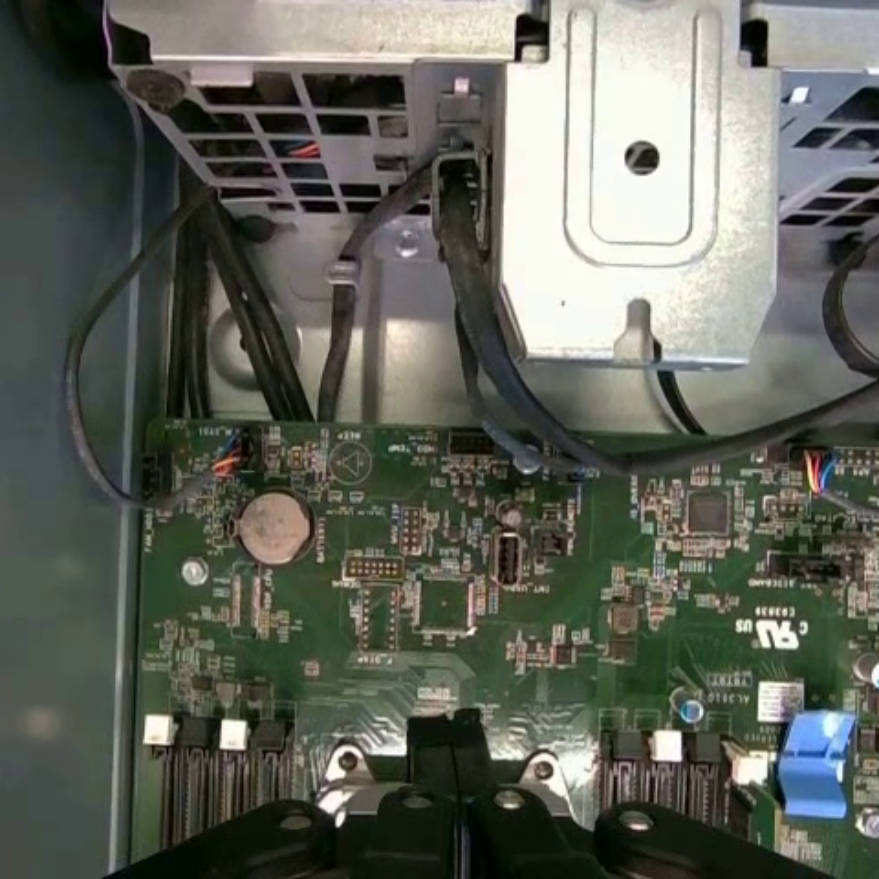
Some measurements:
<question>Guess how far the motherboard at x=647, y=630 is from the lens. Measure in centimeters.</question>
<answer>approx. 20.6 centimeters</answer>
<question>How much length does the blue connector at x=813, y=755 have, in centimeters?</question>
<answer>approx. 3.0 centimeters</answer>
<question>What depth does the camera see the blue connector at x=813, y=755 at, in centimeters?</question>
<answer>approx. 20.0 centimeters</answer>
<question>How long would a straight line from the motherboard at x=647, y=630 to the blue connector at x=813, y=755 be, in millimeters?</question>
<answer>approx. 56 millimeters</answer>
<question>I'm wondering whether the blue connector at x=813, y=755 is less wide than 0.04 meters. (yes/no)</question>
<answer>yes</answer>
